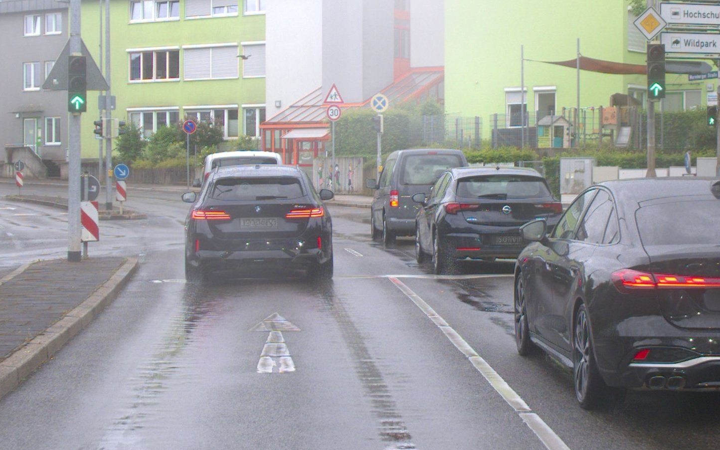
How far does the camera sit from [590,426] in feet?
32.3

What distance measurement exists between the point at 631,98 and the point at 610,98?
211 inches

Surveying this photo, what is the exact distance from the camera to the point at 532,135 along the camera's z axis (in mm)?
65362

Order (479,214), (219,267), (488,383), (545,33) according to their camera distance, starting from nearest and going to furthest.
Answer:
(488,383), (219,267), (479,214), (545,33)

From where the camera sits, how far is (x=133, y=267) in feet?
74.7

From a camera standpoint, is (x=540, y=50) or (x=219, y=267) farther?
(x=540, y=50)

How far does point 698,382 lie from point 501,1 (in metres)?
65.5

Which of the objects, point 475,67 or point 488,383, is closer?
point 488,383

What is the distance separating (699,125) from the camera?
6858cm

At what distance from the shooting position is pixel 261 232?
20.9 m

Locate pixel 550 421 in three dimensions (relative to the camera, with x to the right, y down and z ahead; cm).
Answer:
(111, 114, 1006)

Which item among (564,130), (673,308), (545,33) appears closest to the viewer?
(673,308)

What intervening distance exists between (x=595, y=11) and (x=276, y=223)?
52.6 meters

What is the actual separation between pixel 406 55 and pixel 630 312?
226 ft

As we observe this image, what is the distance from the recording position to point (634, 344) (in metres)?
9.72

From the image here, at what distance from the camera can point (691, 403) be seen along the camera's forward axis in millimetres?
9480

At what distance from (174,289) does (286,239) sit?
4.95ft

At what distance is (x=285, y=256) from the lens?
68.5 feet

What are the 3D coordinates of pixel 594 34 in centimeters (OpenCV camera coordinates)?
(983, -794, 7162)

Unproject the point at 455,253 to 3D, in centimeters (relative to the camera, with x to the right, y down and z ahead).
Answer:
(126, 37, 2245)

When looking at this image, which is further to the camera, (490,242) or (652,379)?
(490,242)

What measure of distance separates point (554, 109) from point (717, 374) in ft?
211

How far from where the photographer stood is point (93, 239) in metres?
25.4
